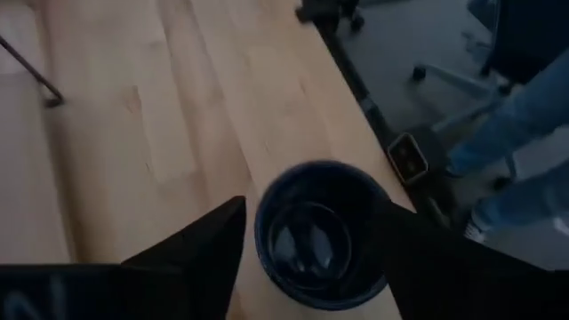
(1) Is point 52,58 more remote from the camera than the round mug @ 320,233? Yes or no?
Solution: yes
(2) From the camera, how far is point 520,119?
Solution: 80.5 centimetres
(3) In this image, is point 166,37 over 50 centimetres away from the camera? Yes or no?
Solution: no
(4) For this photo, is point 238,174 or point 396,107 closer to the camera?
Solution: point 238,174
(5) Compare the depth of point 222,82 and point 108,239; which is closer to the camera?
Solution: point 108,239
(6) Checking: how far is point 52,58 from the round mug @ 320,233?
Solution: 37.4 centimetres
